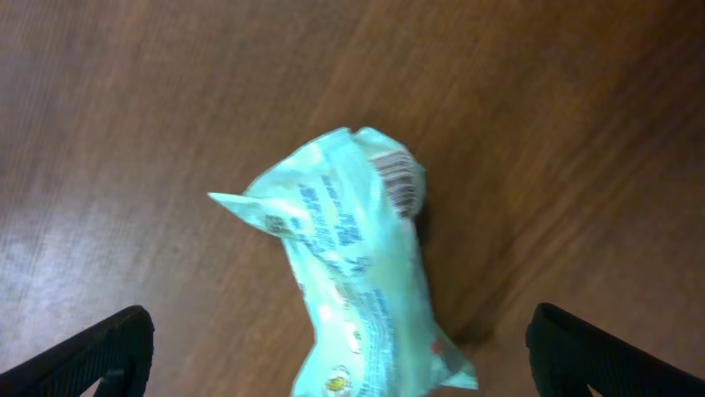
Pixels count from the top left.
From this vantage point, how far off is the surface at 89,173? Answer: about 0.146 m
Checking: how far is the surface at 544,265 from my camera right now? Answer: about 0.165 m
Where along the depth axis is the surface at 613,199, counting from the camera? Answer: about 0.158 m
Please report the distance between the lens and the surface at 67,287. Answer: about 0.158 m
